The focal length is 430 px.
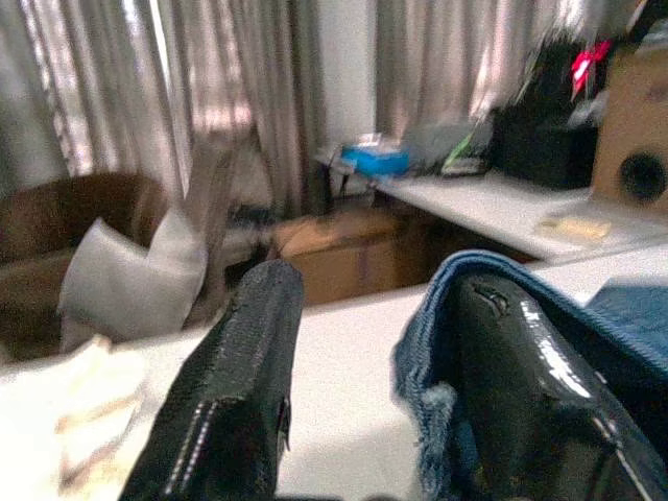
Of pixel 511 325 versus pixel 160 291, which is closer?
pixel 511 325

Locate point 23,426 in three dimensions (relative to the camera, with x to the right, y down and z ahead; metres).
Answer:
(-0.248, 0.138, 0.334)

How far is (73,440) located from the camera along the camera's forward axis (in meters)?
0.351

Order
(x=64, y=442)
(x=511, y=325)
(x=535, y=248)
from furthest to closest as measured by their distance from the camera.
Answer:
(x=535, y=248)
(x=64, y=442)
(x=511, y=325)

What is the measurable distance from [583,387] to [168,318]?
0.991 meters

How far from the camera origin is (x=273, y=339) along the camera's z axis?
0.067m

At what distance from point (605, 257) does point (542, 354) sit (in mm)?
767

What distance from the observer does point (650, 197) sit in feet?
2.814

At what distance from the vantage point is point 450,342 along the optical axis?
9.1 centimetres

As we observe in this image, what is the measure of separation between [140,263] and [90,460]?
0.663 m

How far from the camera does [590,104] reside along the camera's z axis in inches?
42.24

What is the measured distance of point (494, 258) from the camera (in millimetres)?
94

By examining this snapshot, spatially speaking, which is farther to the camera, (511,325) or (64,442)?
(64,442)

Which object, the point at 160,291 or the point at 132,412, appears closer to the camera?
the point at 132,412

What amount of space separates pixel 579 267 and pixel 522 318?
70.4 centimetres

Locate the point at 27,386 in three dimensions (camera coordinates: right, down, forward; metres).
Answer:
(-0.304, 0.133, 0.414)

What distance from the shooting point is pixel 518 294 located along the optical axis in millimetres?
77

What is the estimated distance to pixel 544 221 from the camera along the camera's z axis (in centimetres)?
85.1

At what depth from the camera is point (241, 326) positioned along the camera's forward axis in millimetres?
69

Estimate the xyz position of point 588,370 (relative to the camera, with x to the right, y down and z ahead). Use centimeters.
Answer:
(3.7, 1.8, 6.3)

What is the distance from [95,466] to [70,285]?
743 mm

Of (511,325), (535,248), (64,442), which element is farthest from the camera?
(535,248)

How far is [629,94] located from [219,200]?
0.951 meters
